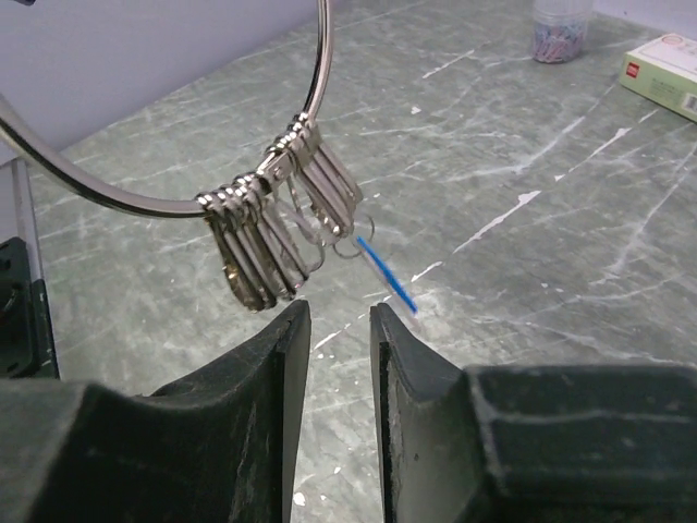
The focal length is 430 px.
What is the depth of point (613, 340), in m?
0.285
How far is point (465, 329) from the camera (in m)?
0.312
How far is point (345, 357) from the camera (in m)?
0.319
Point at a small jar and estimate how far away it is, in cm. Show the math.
Location: (560, 19)
Opposite edges: (535, 31), (587, 31)
Apparent size = 587 - 535 = 52 px
Physical size ≈ 5.3 cm
Depth = focal length × physical size / apparent size = 430 × 5.3 / 52 = 43.8 cm
